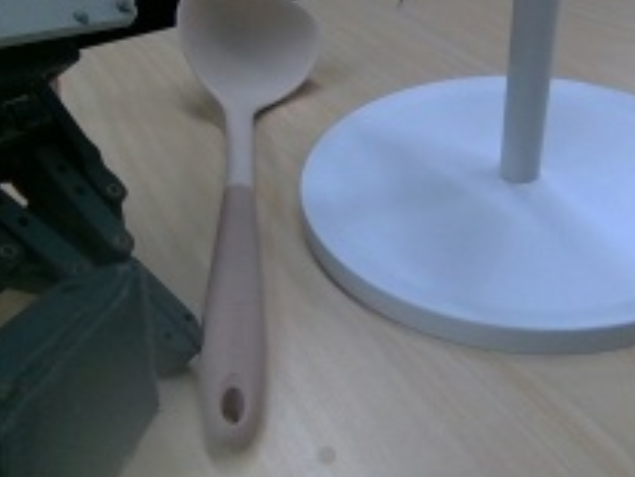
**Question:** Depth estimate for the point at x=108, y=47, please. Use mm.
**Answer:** 502 mm

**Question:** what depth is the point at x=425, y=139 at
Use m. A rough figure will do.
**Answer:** 0.34 m

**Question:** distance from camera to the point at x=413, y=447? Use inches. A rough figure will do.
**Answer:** 8 in

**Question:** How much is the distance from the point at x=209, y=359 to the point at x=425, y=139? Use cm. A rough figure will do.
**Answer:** 17 cm

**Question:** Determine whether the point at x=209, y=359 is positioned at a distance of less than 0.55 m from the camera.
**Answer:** yes

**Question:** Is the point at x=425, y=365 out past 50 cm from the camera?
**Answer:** no

